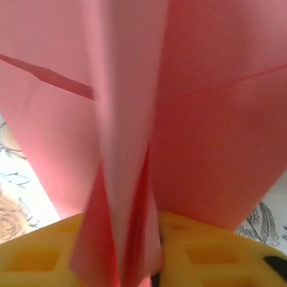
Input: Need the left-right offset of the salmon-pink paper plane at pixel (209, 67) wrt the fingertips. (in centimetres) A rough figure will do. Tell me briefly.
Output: Around 2 cm to the right.
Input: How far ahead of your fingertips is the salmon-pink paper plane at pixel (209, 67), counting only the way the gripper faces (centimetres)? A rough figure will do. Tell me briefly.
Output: The salmon-pink paper plane at pixel (209, 67): 1 cm.
